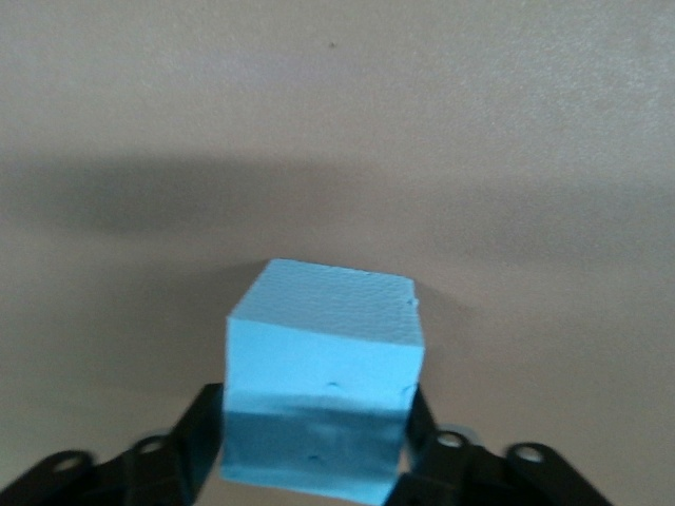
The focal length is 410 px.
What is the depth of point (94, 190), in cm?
17.1
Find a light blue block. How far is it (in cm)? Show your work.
Position in the image: (327, 345)
Edges: (227, 363), (413, 394)
Apparent span = √((413 - 227)² + (394 - 363)²) = 189 px
True span ≈ 5.8 cm
Depth = focal length · true span / apparent span = 410 · 5.8 / 189 = 12.6 cm
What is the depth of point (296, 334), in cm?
11.9
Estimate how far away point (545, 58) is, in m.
0.14
